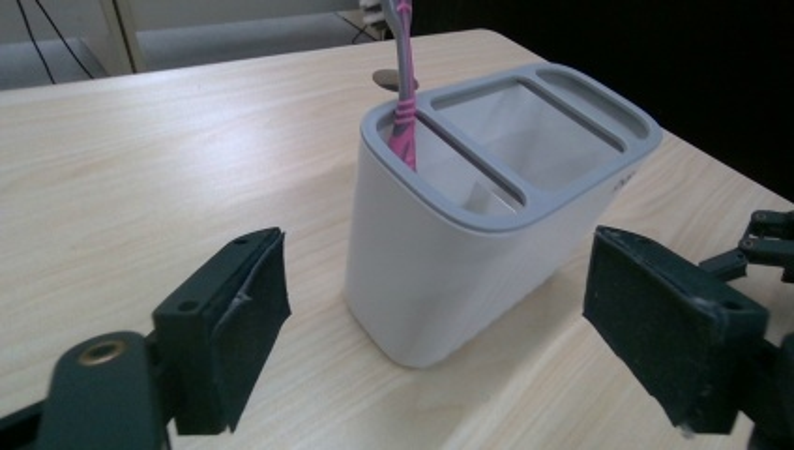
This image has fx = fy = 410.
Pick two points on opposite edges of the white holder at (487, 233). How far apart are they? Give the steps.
True size ≈ 17.8 cm
Edge pixels: (348, 304), (578, 73)
Size in pixels = √((578 - 348)² + (304 - 73)²) = 326 px
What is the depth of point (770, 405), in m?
0.060
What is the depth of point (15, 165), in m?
0.249
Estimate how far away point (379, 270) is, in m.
0.175
